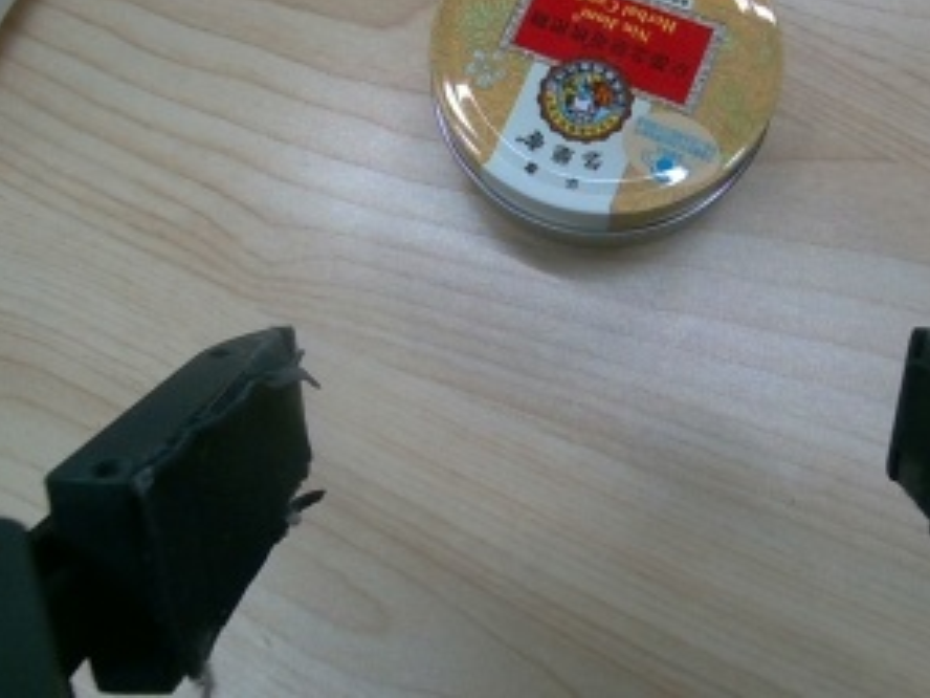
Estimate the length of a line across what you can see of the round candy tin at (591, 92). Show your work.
Physical size ~ 6.5 cm
Opposite edges: (438, 92), (777, 92)
Size in the image = 777 - 438 = 339 px
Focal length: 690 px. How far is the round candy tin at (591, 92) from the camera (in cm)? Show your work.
Distance = focal length * physical size / size in the image = 690 * 6.5 / 339 = 13.2 cm
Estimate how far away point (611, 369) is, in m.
0.143
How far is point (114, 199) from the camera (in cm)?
15.4
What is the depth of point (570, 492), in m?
0.138
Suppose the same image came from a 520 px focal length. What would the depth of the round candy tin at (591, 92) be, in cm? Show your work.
Distance = focal length * physical size / size in the image = 520 * 6.5 / 339 = 10.0 cm
